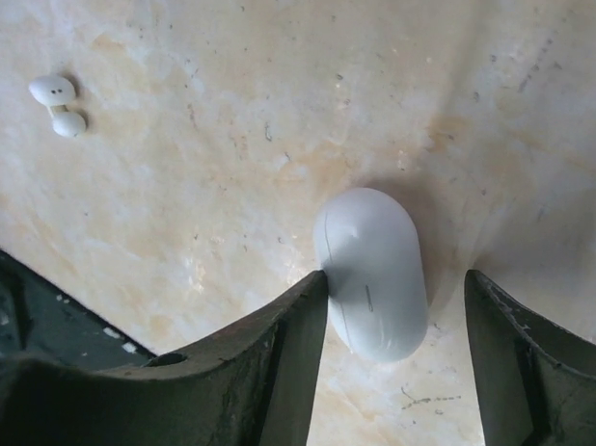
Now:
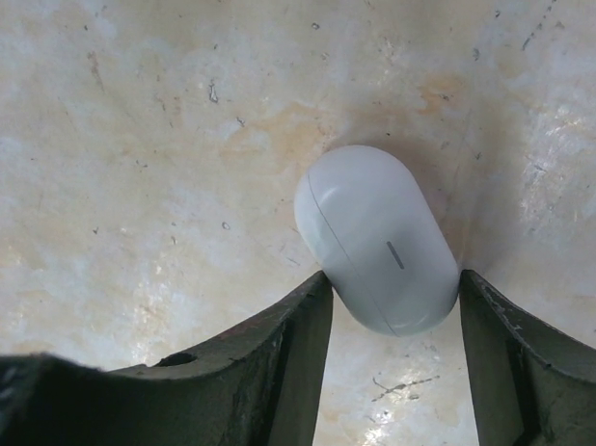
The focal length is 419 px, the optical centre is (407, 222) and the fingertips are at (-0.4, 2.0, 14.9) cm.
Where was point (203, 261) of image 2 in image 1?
[266, 267]
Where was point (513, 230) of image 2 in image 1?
[522, 264]
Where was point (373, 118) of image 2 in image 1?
[389, 154]
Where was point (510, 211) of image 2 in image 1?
[518, 245]
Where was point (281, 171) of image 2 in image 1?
[318, 198]
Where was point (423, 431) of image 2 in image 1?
[448, 445]
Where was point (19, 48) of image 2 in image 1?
[149, 102]
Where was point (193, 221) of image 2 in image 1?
[257, 234]
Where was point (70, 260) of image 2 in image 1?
[181, 257]
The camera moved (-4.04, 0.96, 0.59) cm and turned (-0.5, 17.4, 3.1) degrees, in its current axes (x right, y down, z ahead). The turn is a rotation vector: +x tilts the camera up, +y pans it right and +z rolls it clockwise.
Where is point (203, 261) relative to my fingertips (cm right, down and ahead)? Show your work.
In image 1: (266, 267)
Lens distortion: small
Corrected for the turn = (266, 267) rotated by (0.5, -17.4, -3.1) degrees = (106, 283)
Disparity in x = 106 - 203 = -97 px
Pixels from centre = 106 - 407 = -301 px
Depth = (focal length * move right - pixels from centre * move ahead) / disparity = (419 * (-4.04) - (-301) * 0.59) / (-97) = (-1692.76 - (-177.59)) / (-97) = -1515.17 / (-97) = 15.6 cm
Right of the camera = (x - centre x) * depth / focal length = (203 - 407) * 15.6 / 419 = -7.6 cm
Down from the camera = (y - centre y) * depth / focal length = (261 - 222) * 15.6 / 419 = 1.5 cm
From the fingertips = (right, down, depth) - fingertips = (-7.6, 1.5, 15.6) - (-0.4, 2.0, 14.9) = (-7.2, -0.5, 0.7) cm
Between the fingers? no
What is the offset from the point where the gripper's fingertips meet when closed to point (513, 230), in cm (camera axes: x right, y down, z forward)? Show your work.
In image 1: (522, 264)
Lens distortion: small
Corrected for the turn = (522, 264) rotated by (0.5, -17.4, -3.1) degrees = (394, 256)
Disparity in x = 394 - 513 = -119 px
Pixels from centre = 394 - 407 = -13 px
Depth = (focal length * move right - pixels from centre * move ahead) / disparity = (419 * (-4.04) - (-13) * 0.59) / (-119) = (-1692.76 - (-7.67)) / (-119) = -1685.09 / (-119) = 14.2 cm
Right of the camera = (x - centre x) * depth / focal length = (513 - 407) * 14.2 / 419 = 3.6 cm
Down from the camera = (y - centre y) * depth / focal length = (230 - 222) * 14.2 / 419 = 0.3 cm
From the fingertips = (right, down, depth) - fingertips = (3.6, 0.3, 14.2) - (-0.4, 2.0, 14.9) = (4.0, -1.7, -0.7) cm
Between the fingers? maybe
